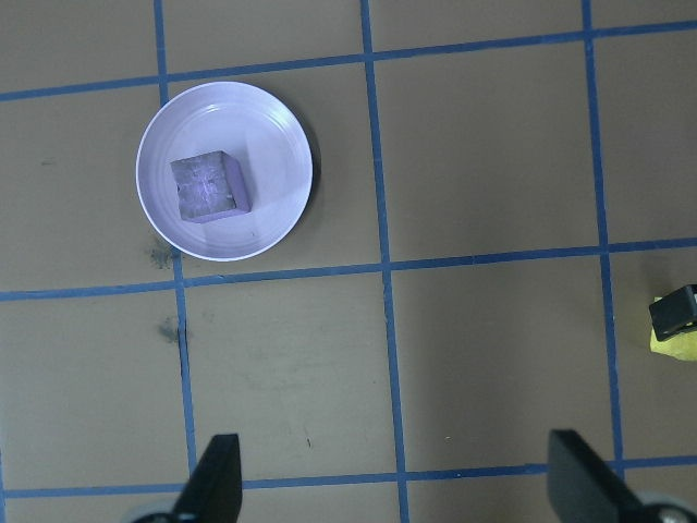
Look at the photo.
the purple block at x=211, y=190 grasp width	7.3 cm
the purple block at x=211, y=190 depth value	52.2 cm
